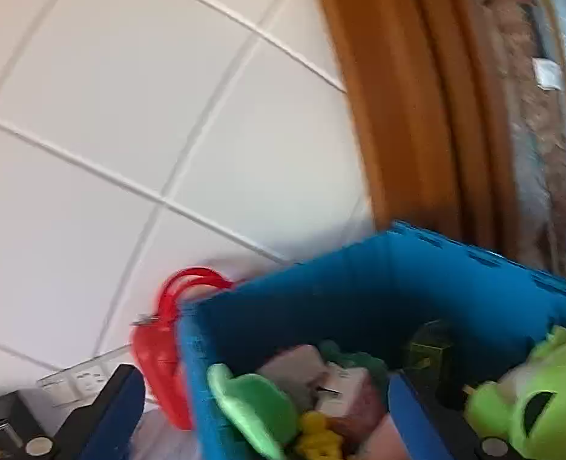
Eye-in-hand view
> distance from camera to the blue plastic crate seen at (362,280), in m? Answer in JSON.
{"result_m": 0.634}
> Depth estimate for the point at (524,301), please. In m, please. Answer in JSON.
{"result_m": 0.378}
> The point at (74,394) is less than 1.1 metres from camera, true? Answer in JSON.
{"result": true}
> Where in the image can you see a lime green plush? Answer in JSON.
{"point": [549, 407]}
